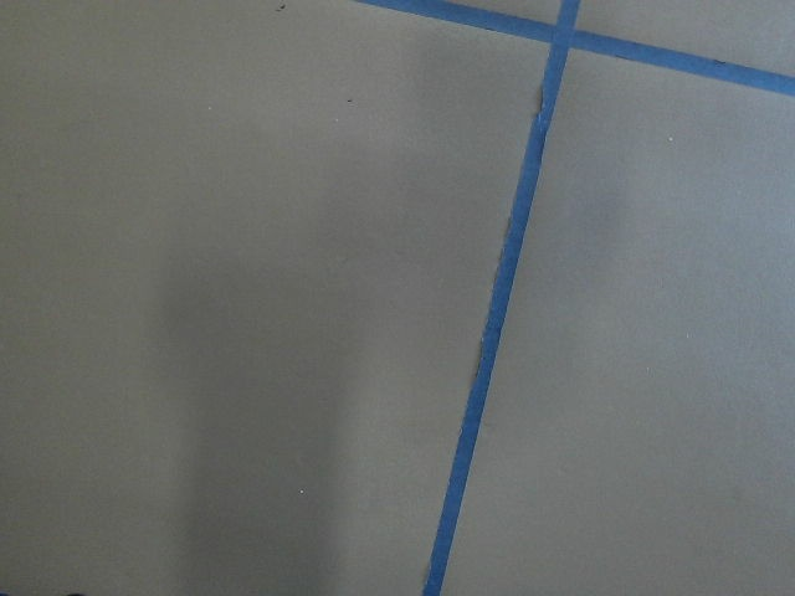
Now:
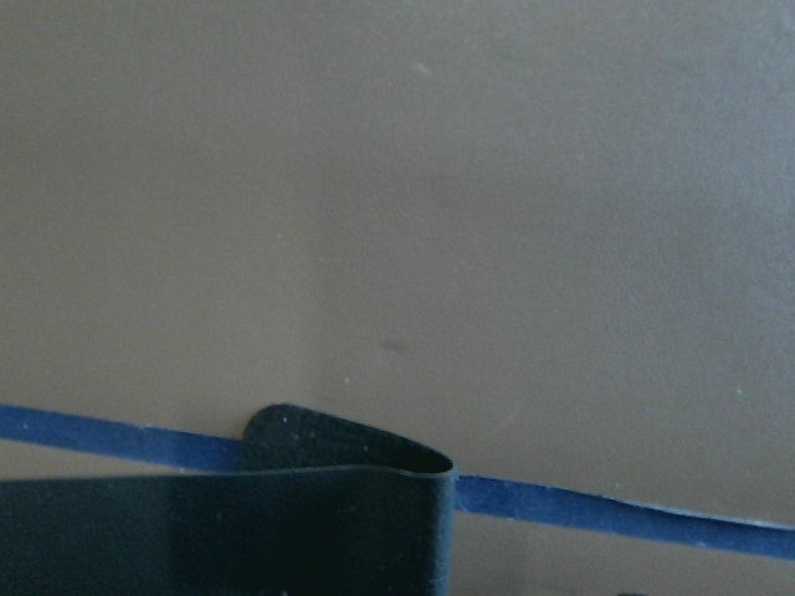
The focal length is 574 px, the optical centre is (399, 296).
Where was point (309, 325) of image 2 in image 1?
[90, 556]
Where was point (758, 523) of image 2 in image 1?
out of view
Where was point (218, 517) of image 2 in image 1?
out of view
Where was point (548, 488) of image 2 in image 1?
out of view
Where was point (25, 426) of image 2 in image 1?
out of view
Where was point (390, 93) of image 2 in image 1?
[133, 461]
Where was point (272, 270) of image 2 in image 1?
[75, 530]
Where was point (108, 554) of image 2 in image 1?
out of view
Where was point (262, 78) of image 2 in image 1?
[77, 447]
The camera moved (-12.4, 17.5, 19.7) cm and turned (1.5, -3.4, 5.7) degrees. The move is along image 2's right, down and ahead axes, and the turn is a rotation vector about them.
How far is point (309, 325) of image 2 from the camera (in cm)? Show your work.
Same point in image 1: (90, 556)
Lens distortion: small
Without the rotation = (90, 556) rotated by (-1.5, 3.4, -5.7) degrees = (156, 594)
Shift in y = 594 - 325 = 269 px
Pixels from centre = 594 - 296 = 298 px
Depth = (focal length · move down - pixels from centre · move ahead) / shift = (574 · 17.5 - 298 · 19.7) / 269 = (10045 - 5870.6) / 269 = 4174.4 / 269 = 15.5 cm
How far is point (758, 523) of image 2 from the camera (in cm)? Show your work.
Same point in image 1: out of view, so can't triangulate
Depth ≈ 14.6 cm
